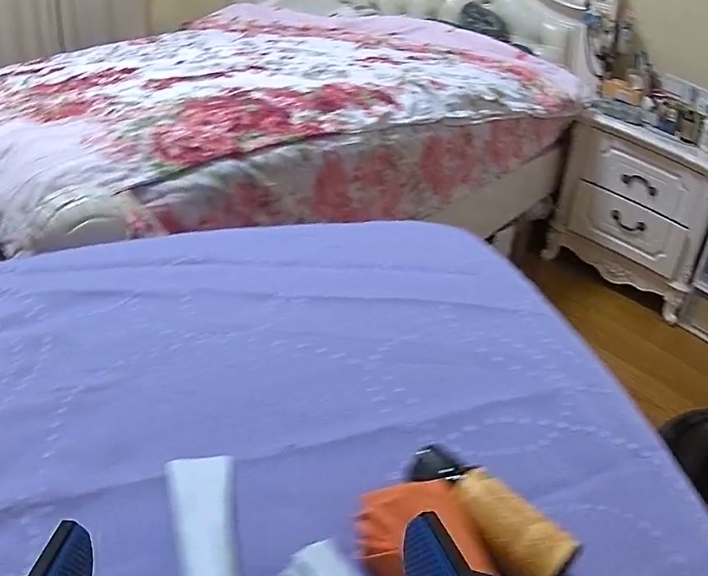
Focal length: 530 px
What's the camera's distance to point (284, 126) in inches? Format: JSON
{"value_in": 26.6}
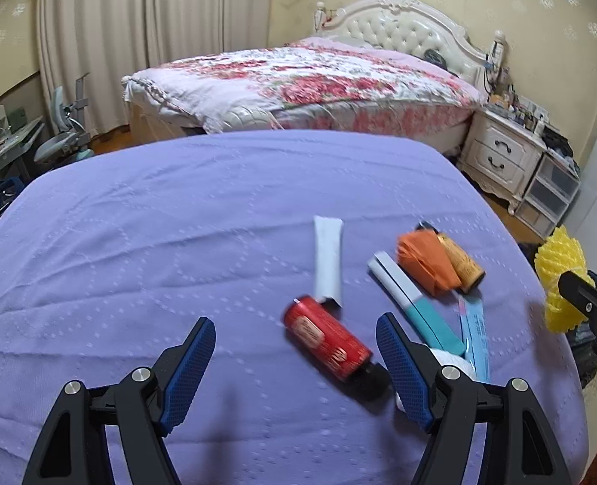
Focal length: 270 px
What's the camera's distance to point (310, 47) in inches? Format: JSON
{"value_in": 71.6}
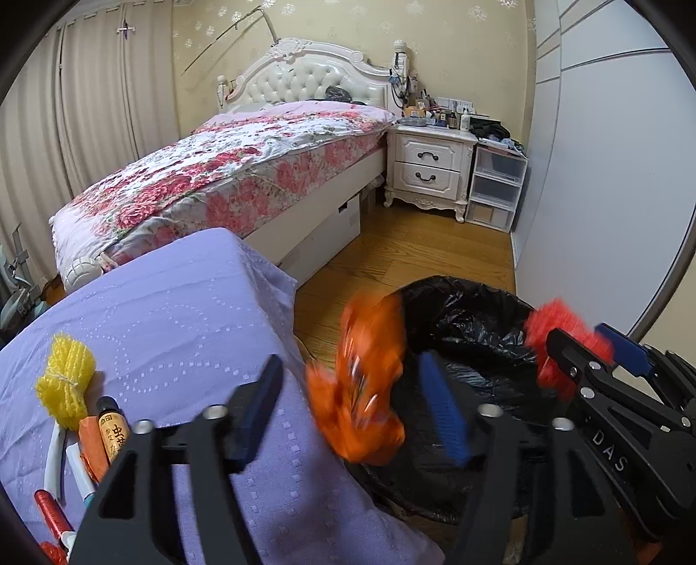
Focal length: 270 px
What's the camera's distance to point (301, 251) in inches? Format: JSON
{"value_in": 42.4}
